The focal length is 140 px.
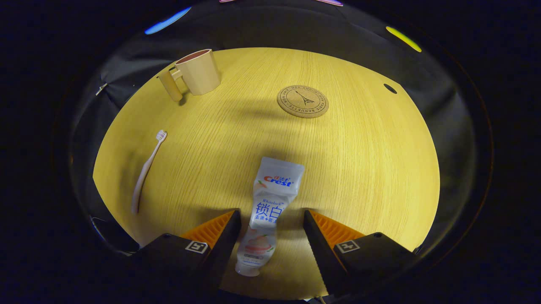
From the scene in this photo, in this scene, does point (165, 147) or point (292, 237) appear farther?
point (165, 147)

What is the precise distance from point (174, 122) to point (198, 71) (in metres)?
0.114

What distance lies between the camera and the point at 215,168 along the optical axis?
0.163m

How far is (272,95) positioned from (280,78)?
0.067 meters

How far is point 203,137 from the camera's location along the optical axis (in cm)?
18.2

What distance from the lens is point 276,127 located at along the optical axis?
0.187 meters

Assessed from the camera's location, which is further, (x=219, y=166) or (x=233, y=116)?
(x=233, y=116)

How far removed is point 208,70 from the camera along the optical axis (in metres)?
0.184

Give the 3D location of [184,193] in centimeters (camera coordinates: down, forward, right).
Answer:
(5.7, 14.8, -11.5)

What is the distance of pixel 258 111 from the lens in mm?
201

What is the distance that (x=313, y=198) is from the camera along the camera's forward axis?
0.477ft

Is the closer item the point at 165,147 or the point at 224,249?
the point at 224,249

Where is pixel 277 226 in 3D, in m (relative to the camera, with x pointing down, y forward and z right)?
(0.090, 0.133, 0.007)

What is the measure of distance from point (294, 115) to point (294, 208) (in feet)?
0.483

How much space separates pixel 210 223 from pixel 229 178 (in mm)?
67

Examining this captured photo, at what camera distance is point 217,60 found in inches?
12.10

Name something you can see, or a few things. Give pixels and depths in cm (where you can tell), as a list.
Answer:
- desktop [371, 169]: 15.8 cm
- cup [197, 73]: 17.5 cm
- white toothpaste tube [267, 213]

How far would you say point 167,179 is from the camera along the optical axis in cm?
15.5
